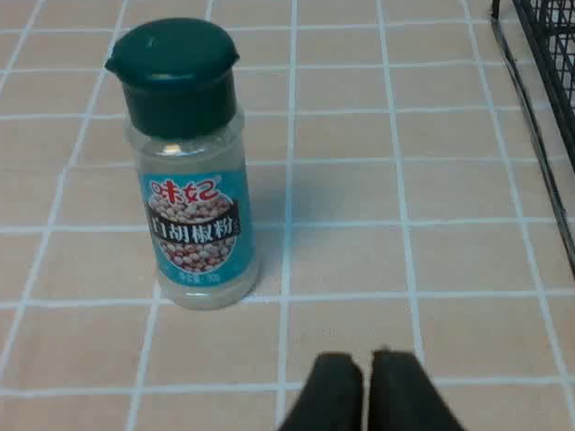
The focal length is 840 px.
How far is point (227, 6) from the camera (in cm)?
47.2
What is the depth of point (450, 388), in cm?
27.9
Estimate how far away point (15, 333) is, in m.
0.296
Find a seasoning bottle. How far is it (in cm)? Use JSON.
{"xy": [173, 58], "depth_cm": 24.9}
